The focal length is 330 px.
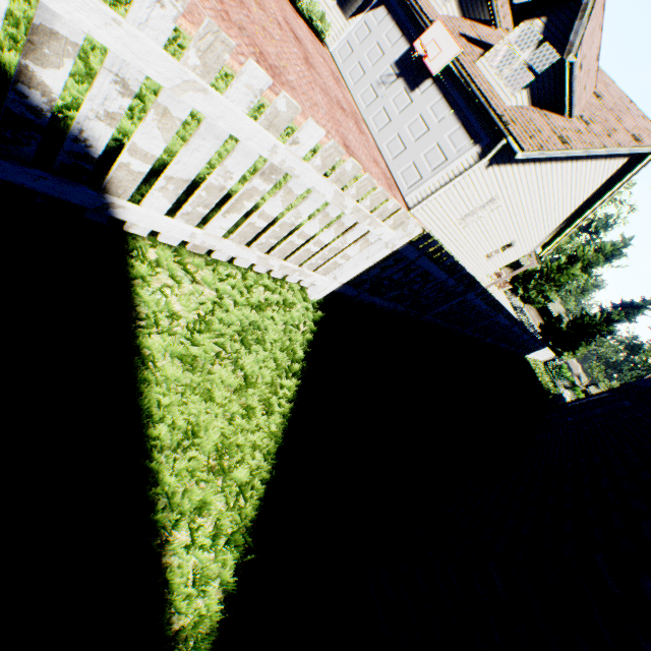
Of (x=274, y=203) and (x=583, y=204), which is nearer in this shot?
(x=274, y=203)

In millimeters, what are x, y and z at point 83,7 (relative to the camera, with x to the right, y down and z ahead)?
(-797, -1048, 1073)

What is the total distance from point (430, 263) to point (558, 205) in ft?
47.0

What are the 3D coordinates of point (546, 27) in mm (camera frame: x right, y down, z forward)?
(6579, -8848, 9680)

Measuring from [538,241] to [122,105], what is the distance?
1998 cm

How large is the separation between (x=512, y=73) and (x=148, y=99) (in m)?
20.4

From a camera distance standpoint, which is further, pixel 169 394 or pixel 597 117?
pixel 597 117

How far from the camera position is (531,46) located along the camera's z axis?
35.6ft

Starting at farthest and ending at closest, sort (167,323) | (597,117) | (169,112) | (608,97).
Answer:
(608,97) → (597,117) → (167,323) → (169,112)

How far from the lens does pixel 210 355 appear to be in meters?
2.18

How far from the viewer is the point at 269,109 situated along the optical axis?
63.9 inches

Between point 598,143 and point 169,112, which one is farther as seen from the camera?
point 598,143

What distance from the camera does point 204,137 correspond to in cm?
164

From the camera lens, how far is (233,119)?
1.56 meters

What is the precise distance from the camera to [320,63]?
11.7 m

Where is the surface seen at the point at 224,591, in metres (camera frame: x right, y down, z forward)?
(-0.50, 1.33, 1.62)

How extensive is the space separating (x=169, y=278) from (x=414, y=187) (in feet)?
36.2

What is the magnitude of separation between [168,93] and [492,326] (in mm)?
8886

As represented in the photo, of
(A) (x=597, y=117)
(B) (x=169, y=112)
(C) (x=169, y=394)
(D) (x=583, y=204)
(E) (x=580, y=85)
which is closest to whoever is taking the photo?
(B) (x=169, y=112)

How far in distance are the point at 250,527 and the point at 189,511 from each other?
466mm

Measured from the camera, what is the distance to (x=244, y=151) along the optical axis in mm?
1771

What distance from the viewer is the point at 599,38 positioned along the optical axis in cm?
1008

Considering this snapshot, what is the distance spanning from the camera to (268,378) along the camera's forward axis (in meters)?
2.46
